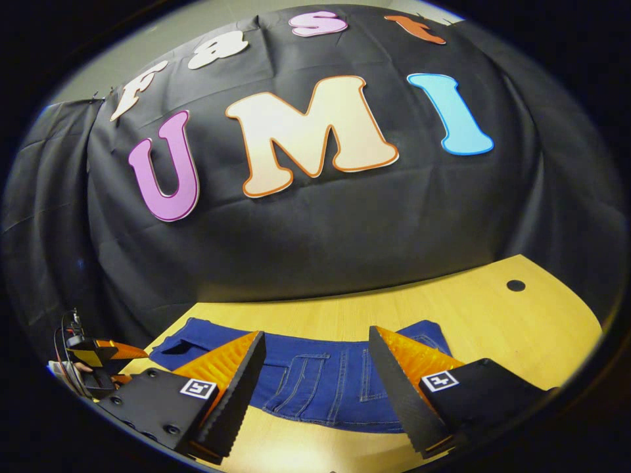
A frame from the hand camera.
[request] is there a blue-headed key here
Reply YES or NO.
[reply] NO
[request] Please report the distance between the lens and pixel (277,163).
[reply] 45.6 cm
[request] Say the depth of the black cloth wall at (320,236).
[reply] 50.6 cm
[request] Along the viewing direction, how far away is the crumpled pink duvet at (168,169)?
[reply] crumpled pink duvet not found
